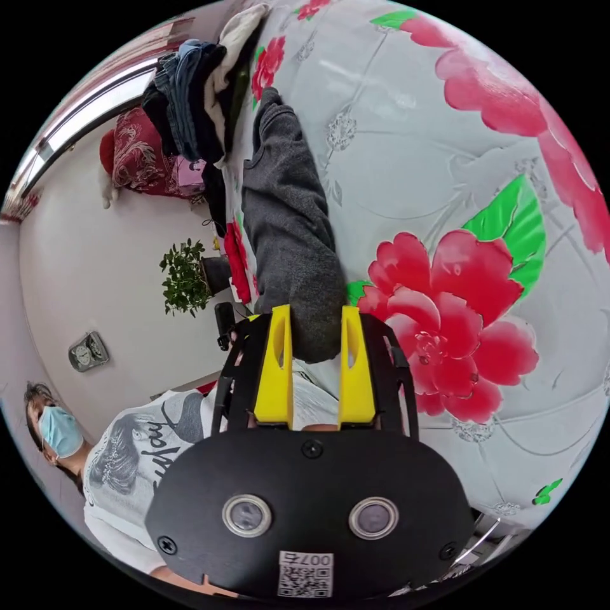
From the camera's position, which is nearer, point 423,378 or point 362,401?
point 362,401

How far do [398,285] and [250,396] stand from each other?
0.391 feet

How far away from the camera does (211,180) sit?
592mm

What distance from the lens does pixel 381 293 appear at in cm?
13.7

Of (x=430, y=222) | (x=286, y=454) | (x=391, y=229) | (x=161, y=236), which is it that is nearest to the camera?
(x=286, y=454)

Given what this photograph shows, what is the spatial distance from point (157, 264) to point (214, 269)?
0.730 metres

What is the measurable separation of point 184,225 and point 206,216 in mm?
192

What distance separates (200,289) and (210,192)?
49.5cm

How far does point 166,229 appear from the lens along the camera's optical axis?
104.0cm

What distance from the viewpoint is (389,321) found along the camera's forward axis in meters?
0.138

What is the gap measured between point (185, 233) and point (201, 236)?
0.439ft

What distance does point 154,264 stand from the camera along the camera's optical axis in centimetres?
106.3

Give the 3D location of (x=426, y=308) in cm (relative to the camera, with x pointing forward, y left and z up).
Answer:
(10.6, -8.2, 0.1)

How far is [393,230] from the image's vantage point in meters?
0.109

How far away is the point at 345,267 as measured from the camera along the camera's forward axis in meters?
0.161

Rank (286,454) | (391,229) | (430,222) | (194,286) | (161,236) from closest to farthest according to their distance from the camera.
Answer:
(286,454) < (430,222) < (391,229) < (194,286) < (161,236)

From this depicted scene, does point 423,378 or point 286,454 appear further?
point 423,378

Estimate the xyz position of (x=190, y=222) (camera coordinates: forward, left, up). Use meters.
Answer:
(1.122, 0.905, 0.686)

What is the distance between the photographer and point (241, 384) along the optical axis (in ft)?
0.229

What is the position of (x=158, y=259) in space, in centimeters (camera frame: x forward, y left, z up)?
(107.6, 115.1, 39.8)

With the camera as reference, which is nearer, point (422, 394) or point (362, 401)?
point (362, 401)

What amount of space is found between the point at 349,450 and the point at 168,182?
152.1 cm

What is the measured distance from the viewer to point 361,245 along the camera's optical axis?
13.8 centimetres
